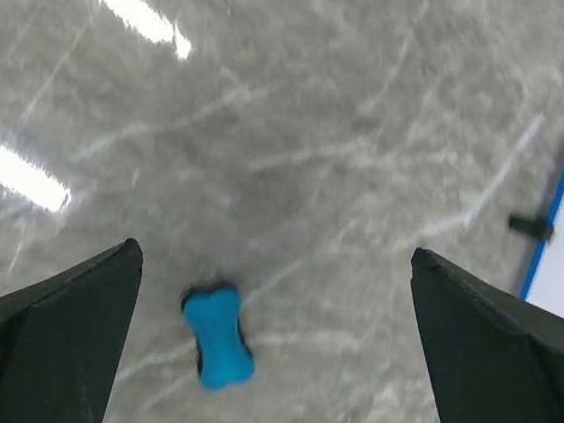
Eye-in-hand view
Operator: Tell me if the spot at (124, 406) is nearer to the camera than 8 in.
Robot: No
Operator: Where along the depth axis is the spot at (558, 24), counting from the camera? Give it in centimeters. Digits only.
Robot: 33.3
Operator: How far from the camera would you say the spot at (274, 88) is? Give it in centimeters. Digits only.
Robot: 29.4
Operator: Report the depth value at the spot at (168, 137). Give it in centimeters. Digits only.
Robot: 28.6
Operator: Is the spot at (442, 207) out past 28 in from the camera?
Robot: No
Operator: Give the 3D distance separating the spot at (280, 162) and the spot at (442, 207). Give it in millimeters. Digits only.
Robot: 133
